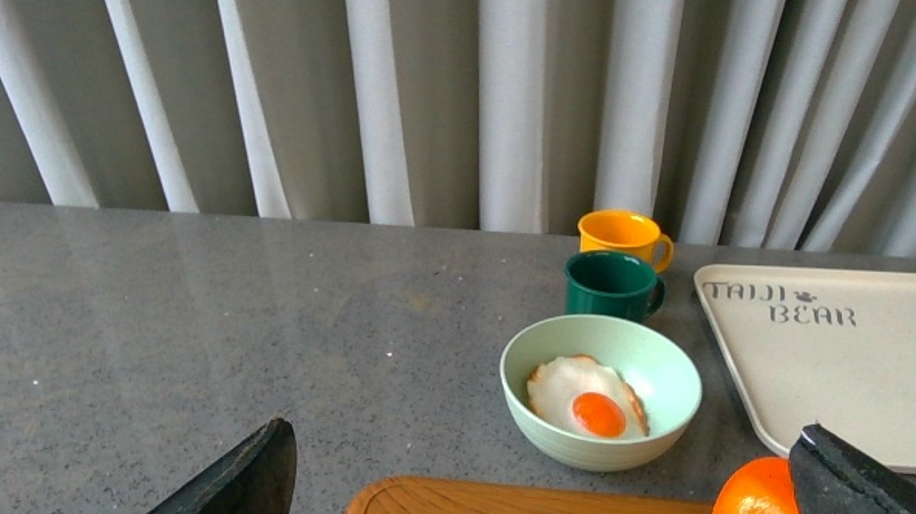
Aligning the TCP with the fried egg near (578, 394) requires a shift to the right.
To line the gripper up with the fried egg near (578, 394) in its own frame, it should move 5.7cm to the right and 18.9cm down.
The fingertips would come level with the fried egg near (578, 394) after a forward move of 25.7cm.
